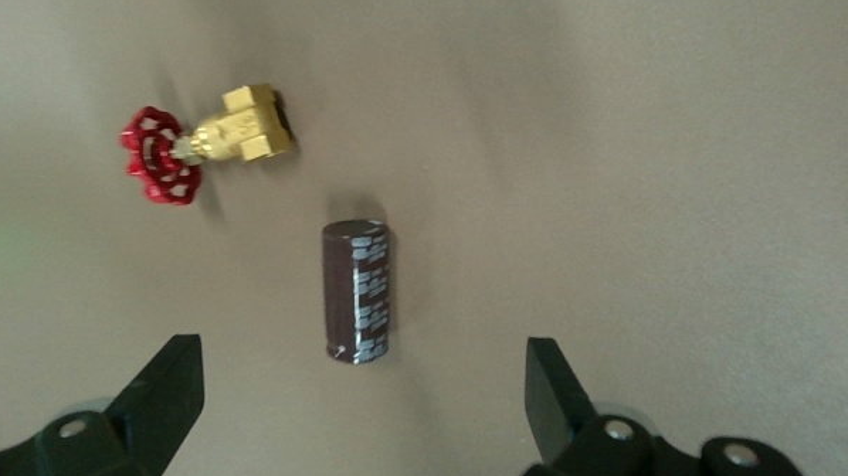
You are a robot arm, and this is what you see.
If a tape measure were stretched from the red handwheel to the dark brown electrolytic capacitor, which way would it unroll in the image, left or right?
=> right
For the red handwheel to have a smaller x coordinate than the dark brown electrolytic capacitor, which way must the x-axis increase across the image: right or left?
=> right
